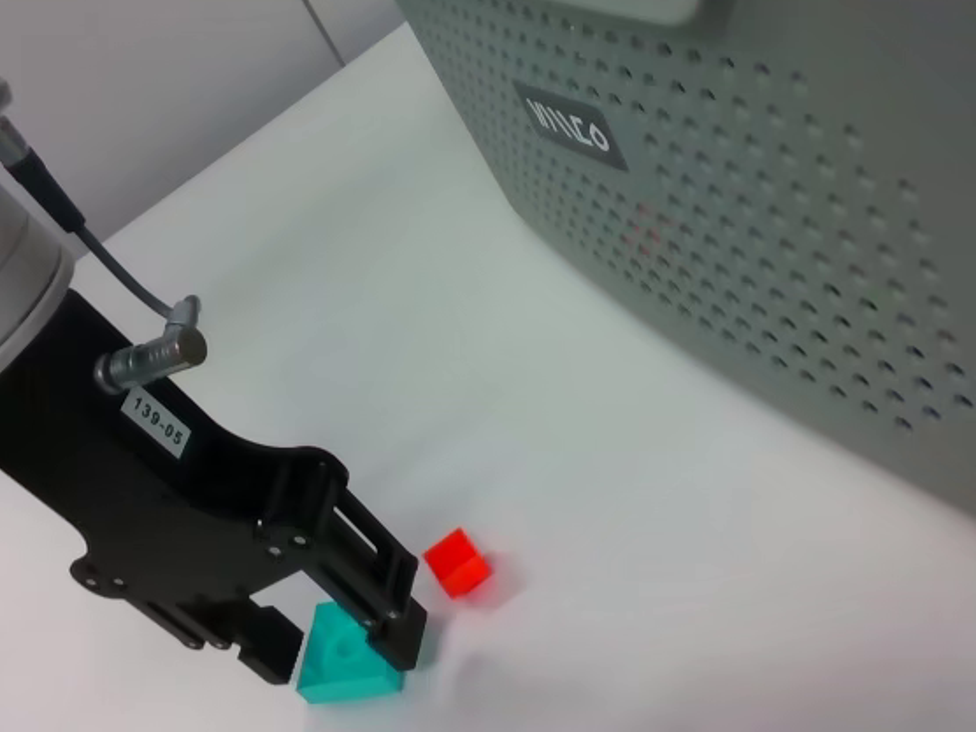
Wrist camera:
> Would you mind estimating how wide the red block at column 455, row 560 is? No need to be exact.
15mm.
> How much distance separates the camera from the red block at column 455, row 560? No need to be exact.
332mm.
